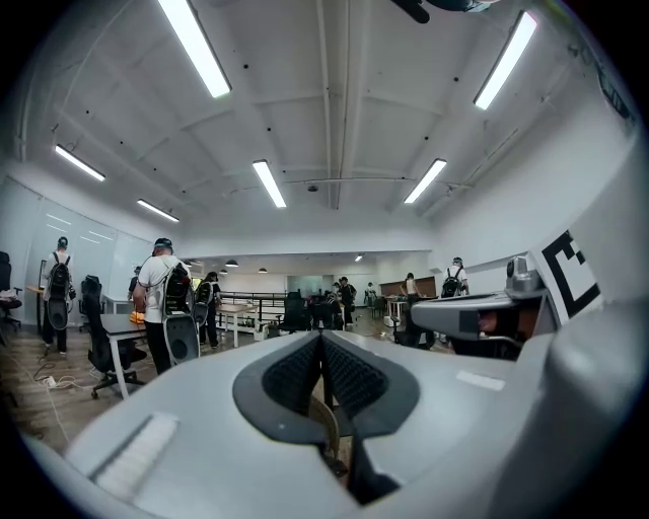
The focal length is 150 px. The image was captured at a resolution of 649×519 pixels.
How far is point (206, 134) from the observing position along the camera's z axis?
185.1 cm

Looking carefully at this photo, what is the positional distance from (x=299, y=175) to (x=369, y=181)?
62.31 inches

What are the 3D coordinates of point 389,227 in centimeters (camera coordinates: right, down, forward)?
(188.5, -80.5, 393.0)

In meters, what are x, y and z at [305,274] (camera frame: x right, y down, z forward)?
(-0.532, 0.608, 5.321)

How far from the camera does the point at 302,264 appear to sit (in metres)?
5.438

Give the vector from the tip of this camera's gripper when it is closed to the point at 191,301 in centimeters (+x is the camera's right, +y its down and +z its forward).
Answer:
(-118.5, 35.4, 100.6)

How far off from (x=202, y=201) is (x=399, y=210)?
5.719 meters

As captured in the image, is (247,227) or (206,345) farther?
(247,227)

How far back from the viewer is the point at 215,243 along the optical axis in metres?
3.912

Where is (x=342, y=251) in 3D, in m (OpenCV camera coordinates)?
(0.536, -0.127, 3.801)

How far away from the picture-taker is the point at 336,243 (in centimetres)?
384.8

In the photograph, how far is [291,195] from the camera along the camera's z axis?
147.16 inches

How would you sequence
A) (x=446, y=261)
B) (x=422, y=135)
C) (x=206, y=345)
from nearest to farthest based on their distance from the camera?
1. (x=422, y=135)
2. (x=206, y=345)
3. (x=446, y=261)

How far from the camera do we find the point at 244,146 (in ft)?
7.514

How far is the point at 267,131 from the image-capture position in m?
2.051

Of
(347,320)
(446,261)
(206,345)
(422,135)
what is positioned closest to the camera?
(422,135)

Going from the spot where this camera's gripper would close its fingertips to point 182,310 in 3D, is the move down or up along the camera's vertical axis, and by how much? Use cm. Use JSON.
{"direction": "down", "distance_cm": 41.6}

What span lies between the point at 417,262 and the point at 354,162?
3927 mm

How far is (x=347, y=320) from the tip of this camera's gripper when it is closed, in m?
5.006

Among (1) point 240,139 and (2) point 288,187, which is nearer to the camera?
(1) point 240,139

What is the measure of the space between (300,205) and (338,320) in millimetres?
3107

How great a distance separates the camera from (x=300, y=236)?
3897 mm

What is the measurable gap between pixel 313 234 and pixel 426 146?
10.254 ft

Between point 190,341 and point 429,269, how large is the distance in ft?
17.439

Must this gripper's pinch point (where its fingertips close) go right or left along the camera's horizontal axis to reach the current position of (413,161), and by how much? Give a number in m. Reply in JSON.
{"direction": "right", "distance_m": 1.844}

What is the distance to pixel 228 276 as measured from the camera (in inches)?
212.47
